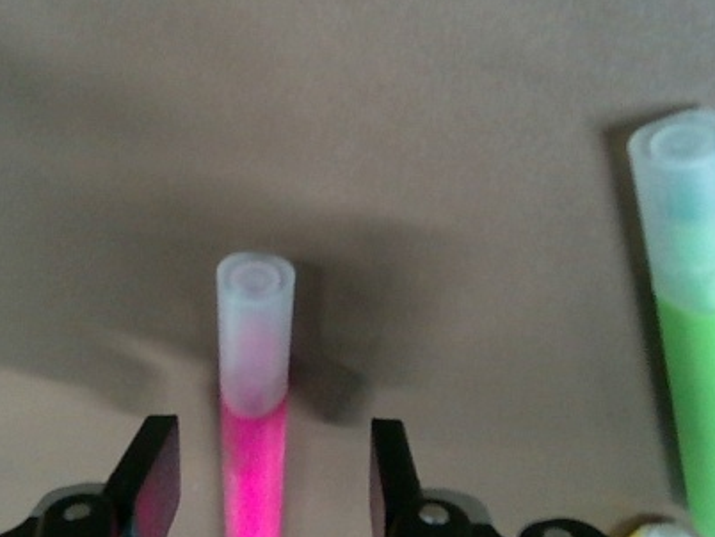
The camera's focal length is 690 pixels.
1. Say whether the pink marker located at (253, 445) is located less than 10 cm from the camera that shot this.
nope
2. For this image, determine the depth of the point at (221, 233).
13.6 cm
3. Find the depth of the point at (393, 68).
11.3 cm
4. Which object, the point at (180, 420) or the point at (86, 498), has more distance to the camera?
the point at (180, 420)
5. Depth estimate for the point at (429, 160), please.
12.4 cm
